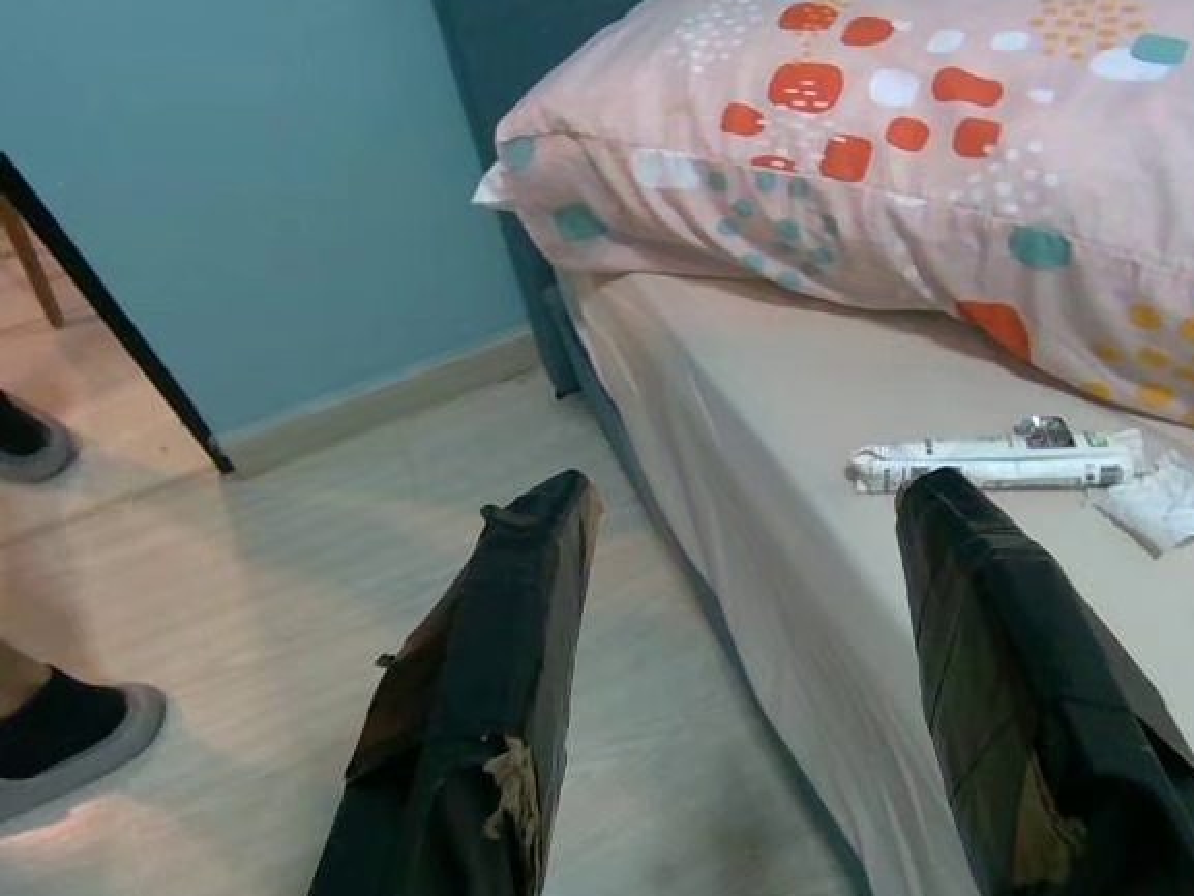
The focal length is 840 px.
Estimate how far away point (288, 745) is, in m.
0.83
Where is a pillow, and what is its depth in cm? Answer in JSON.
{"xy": [1041, 133], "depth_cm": 40.3}
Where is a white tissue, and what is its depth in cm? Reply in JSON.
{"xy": [1170, 505], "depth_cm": 38.2}
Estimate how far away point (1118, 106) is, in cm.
39.6
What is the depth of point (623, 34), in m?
0.57
